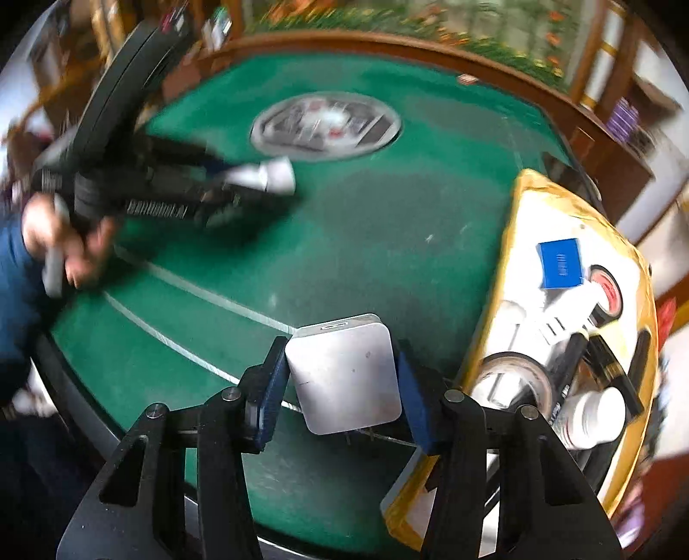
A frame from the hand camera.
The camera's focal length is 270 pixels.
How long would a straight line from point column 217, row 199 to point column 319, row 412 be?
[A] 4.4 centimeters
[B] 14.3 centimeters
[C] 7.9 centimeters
[B] 14.3 centimeters

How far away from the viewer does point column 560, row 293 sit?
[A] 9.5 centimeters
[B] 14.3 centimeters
[B] 14.3 centimeters

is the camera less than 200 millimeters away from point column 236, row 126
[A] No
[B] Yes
[A] No

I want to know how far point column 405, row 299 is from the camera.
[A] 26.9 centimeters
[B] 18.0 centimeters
[B] 18.0 centimeters

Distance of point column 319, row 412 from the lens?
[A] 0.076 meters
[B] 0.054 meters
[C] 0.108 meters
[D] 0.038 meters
[C] 0.108 meters

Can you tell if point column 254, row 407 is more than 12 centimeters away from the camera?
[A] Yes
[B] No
[B] No

